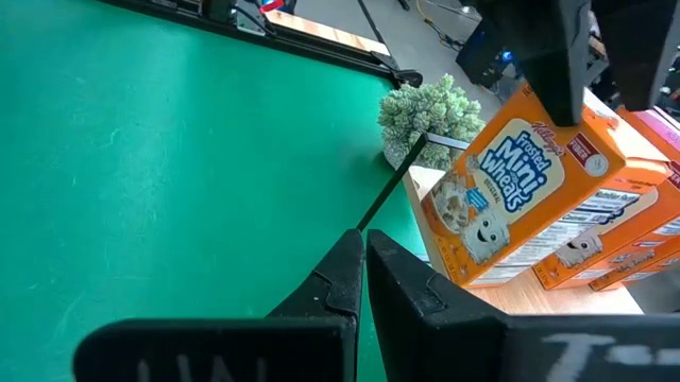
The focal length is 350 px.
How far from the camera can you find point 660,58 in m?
0.162

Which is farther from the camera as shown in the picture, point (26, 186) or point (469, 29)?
point (469, 29)

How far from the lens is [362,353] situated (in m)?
0.330

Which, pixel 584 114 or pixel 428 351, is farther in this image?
pixel 584 114

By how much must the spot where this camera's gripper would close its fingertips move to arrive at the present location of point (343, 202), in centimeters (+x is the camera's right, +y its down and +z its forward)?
(-0.4, -0.2, 34.5)

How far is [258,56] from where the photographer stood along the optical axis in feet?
2.032

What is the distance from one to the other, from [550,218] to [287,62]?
567mm

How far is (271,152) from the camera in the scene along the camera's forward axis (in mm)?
464

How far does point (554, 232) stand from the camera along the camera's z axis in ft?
0.629

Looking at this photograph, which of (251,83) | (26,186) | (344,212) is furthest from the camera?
(251,83)

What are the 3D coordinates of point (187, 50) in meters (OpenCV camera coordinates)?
(-0.240, -0.222, 0.547)

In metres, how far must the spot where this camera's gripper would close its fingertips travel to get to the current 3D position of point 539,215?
0.122

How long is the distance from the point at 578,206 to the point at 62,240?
0.378m

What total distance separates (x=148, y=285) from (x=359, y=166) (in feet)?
1.041

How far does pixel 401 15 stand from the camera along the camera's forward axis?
4098mm

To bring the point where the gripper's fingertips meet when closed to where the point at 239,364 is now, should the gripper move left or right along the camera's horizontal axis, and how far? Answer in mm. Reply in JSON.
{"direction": "left", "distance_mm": 21}

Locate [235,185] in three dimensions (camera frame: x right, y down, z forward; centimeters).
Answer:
(-12.0, -0.5, 40.4)

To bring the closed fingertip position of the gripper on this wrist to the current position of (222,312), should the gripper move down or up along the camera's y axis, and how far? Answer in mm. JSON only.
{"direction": "down", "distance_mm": 90}

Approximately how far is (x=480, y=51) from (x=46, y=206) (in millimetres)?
3803

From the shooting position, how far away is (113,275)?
0.951 feet

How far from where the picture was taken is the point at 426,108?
0.447 meters

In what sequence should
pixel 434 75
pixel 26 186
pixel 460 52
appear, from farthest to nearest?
pixel 460 52 → pixel 434 75 → pixel 26 186

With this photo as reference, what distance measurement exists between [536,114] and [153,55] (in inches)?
20.46

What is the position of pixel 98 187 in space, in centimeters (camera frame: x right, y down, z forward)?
(-23.6, -0.2, 33.7)

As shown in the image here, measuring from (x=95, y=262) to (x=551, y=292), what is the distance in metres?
0.370

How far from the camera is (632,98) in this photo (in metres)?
0.175

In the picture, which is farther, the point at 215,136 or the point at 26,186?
the point at 215,136
